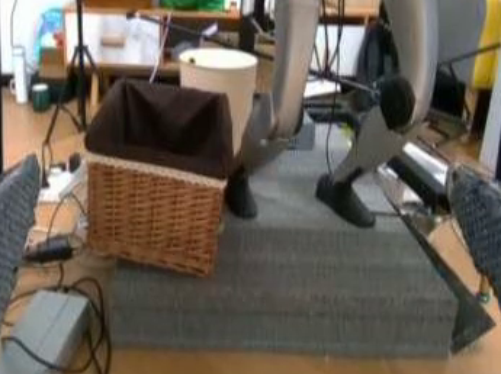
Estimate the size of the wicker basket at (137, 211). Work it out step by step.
True span ~ 28.7 cm
Opposite edges: (89, 202), (219, 228)
Apparent span = sqrt((219 - 89)**2 + (228 - 202)**2) = 133 px
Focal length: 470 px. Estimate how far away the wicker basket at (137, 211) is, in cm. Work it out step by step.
Depth = focal length * true span / apparent span = 470 * 28.7 / 133 = 101.4 cm
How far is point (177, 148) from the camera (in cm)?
138.0
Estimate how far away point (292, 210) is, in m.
1.321
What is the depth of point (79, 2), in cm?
198.1
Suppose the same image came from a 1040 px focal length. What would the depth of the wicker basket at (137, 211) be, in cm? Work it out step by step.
Depth = focal length * true span / apparent span = 1040 * 28.7 / 133 = 224.4 cm
